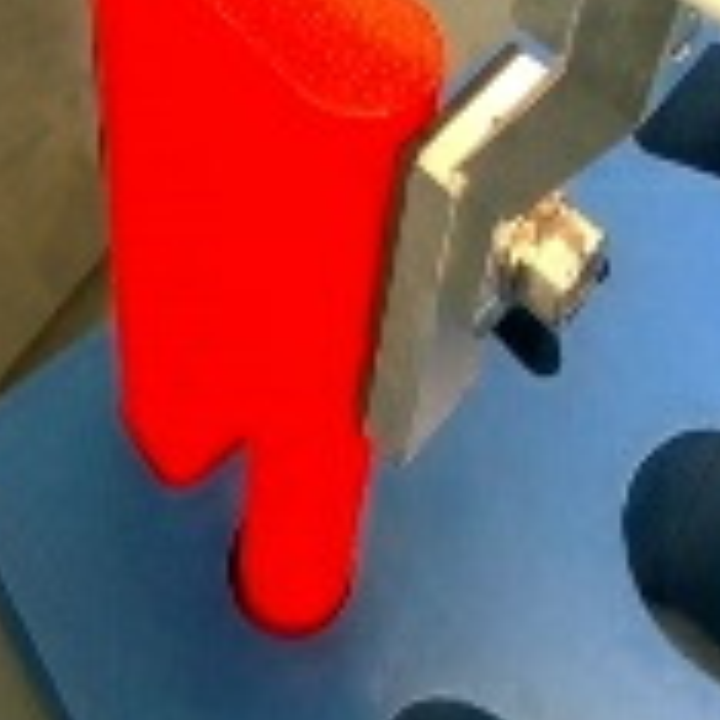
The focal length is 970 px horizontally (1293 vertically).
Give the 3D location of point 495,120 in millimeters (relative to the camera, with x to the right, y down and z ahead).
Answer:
(14, -20, 112)

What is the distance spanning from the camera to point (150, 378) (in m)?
0.167

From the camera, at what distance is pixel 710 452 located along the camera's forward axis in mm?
210

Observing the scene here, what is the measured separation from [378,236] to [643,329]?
0.110m

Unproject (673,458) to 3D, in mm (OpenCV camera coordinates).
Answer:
(63, 16, 209)

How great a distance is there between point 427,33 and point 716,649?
163 millimetres

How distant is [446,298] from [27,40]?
7.10 inches

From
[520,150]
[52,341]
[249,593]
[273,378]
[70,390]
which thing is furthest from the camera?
[52,341]

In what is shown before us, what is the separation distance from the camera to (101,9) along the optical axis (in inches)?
5.31

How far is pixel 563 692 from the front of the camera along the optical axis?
173mm

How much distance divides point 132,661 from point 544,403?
9.2 cm

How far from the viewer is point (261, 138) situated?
0.391ft

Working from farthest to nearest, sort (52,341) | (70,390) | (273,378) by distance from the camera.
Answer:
(52,341) → (70,390) → (273,378)

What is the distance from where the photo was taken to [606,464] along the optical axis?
198 mm

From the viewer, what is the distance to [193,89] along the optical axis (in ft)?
0.412

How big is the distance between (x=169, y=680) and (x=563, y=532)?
0.077 meters

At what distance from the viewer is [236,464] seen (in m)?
0.188

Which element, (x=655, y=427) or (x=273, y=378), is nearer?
(x=273, y=378)

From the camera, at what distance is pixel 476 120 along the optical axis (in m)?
0.113

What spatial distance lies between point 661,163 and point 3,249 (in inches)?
6.46

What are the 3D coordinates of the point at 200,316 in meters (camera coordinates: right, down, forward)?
(-0.025, -0.005, 0.147)

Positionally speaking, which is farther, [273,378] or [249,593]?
[249,593]

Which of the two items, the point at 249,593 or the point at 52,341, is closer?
the point at 249,593
